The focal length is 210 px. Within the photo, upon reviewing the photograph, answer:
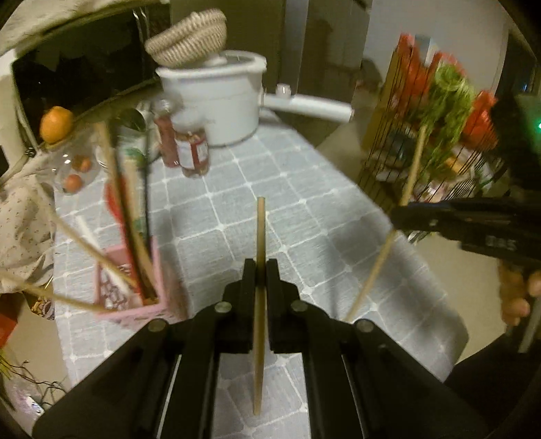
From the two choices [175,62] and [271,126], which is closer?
[175,62]

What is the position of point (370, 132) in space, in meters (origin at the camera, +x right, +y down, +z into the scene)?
(0.570, -0.485, 1.039)

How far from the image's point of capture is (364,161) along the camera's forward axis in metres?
0.638

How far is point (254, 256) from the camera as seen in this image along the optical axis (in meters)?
0.294

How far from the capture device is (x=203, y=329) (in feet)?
0.210

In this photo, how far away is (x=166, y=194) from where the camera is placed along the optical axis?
0.345 m

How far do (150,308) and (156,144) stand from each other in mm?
339

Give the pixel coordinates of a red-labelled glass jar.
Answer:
(191, 151)

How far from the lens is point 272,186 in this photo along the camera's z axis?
1.246 ft

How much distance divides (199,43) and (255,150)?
0.259 m

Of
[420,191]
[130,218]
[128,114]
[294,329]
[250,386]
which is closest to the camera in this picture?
[294,329]

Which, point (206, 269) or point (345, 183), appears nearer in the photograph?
point (206, 269)

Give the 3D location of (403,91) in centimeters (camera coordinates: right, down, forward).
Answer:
(34.5, -31.9, 38.9)

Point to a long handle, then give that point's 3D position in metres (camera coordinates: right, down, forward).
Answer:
[310,106], at (0.088, -0.242, 0.408)

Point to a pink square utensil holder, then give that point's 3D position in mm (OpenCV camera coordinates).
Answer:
(131, 298), at (-160, 94, 197)

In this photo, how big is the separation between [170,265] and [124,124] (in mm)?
303

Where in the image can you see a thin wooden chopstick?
[259,229]

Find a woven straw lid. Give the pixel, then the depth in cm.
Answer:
[189, 44], 26.4 cm

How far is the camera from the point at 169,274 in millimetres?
213

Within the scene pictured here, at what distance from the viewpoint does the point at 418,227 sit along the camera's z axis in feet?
0.446

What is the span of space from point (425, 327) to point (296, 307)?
1.020ft

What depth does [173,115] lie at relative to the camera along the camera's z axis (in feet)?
0.971
